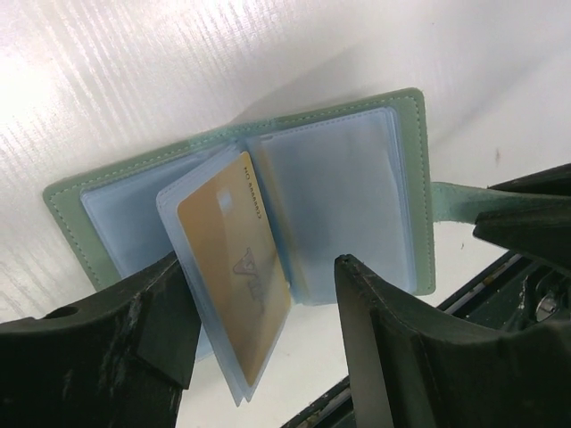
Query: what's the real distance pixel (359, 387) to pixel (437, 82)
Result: Looks like 17.2 centimeters.
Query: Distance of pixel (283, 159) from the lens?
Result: It's about 14.9 centimeters away.
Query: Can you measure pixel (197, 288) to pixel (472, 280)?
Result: The distance is about 23.5 centimeters.
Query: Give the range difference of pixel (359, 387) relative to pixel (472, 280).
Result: My estimate is -16.6 centimeters.
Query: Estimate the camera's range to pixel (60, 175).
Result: Estimated at 13.3 centimeters.
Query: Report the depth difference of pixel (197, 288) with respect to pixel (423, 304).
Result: Just about 2.7 centimeters.
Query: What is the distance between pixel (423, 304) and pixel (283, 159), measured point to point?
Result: Somewhere around 8.4 centimeters.
